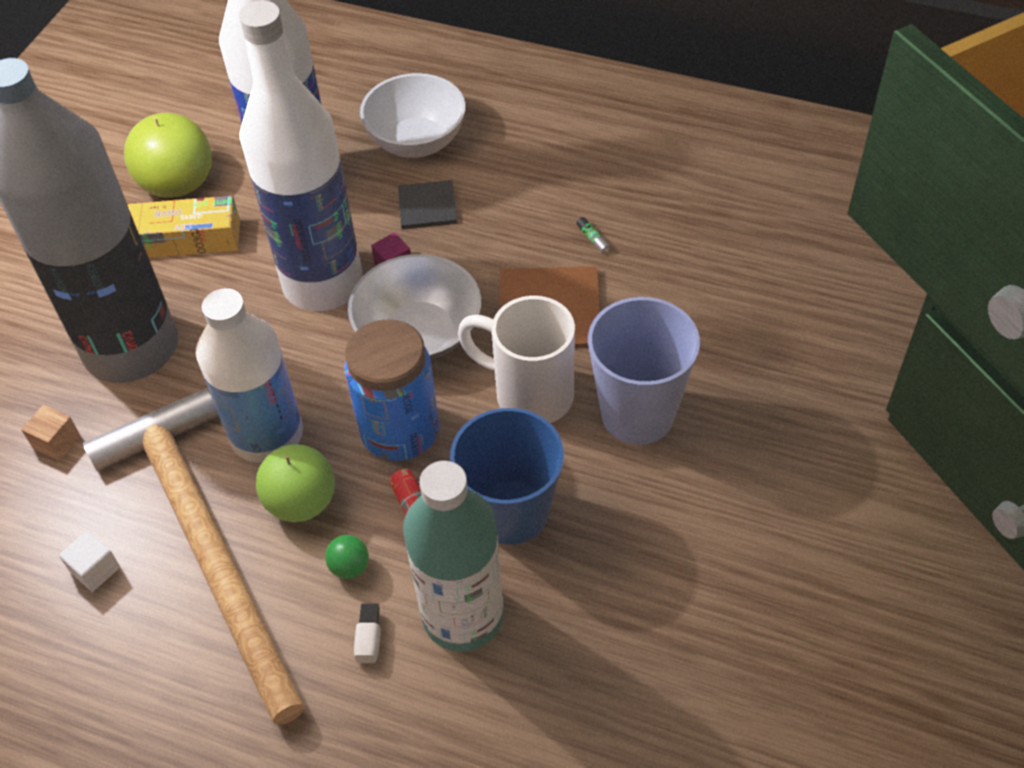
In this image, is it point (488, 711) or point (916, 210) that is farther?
point (488, 711)

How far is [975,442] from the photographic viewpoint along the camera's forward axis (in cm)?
95.3

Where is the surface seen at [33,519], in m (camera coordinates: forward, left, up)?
(1.038, 0.393, -0.111)

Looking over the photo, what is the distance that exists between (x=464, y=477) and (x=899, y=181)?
12.69 inches

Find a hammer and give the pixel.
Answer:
[204,539]

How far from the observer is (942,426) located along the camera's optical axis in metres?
0.98

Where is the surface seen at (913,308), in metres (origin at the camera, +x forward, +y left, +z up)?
(1.136, -0.360, 0.068)

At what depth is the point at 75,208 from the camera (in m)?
0.95

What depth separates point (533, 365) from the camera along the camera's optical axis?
1.01 m

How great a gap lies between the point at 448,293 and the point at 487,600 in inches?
13.37

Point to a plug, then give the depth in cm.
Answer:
(367, 634), 94.9 cm

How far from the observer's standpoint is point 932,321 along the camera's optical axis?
0.94m

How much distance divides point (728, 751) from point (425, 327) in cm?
45.5

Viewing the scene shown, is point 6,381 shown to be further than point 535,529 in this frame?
Yes

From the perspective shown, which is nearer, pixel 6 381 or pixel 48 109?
pixel 48 109

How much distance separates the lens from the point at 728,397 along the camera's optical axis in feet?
3.56

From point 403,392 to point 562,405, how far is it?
15.3 cm

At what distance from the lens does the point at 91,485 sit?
105.6 cm

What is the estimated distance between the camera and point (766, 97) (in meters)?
1.31
